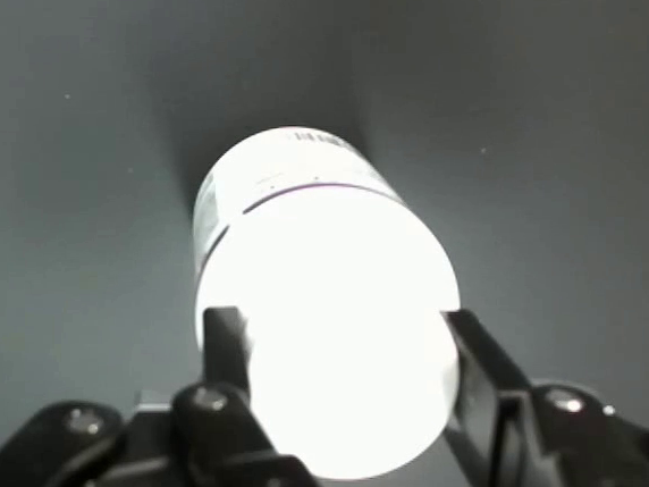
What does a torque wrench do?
It tightens a bolt or nut to a chosen torque.
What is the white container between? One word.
Fingers
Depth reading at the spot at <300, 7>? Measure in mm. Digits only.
241
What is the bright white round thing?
It looks like a white lidded container, such as a bottle or jar, seen from its lid end.
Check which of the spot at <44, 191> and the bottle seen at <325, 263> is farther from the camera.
spot at <44, 191>
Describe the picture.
A black two-fingered gripper is positioned around an overexposed white container with a printed label, against a plain dark grey surface.
